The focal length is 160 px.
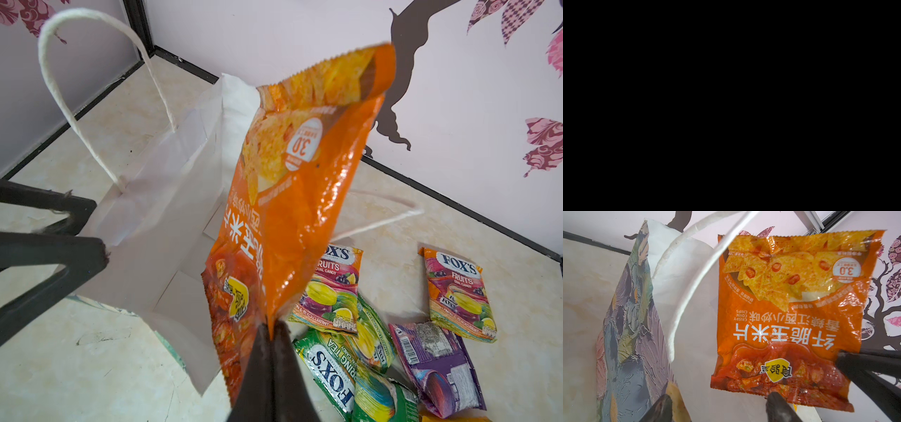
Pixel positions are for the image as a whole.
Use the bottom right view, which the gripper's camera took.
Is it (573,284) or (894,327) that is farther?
(894,327)

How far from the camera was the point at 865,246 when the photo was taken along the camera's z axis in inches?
5.76

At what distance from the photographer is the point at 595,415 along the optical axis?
0.254 meters

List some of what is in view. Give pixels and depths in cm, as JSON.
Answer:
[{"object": "orange packet", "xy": [790, 313], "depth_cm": 14.6}]

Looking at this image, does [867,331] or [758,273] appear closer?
[758,273]

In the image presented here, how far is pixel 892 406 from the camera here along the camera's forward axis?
0.472 feet

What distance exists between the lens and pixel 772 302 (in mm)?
143

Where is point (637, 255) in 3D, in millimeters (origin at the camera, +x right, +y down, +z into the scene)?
(-100, -60, 164)

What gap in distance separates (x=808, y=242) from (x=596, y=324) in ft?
1.278

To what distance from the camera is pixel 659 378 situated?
117 millimetres

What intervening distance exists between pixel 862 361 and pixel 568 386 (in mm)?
393

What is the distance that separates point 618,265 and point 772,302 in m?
0.456

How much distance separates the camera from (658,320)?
120mm

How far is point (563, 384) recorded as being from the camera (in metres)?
0.244

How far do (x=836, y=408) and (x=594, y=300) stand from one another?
1.468ft

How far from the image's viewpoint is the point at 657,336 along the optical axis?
4.75 inches

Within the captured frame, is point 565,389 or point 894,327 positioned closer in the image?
point 565,389

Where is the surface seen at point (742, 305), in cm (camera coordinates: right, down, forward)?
(0.8, -0.9, 14.3)
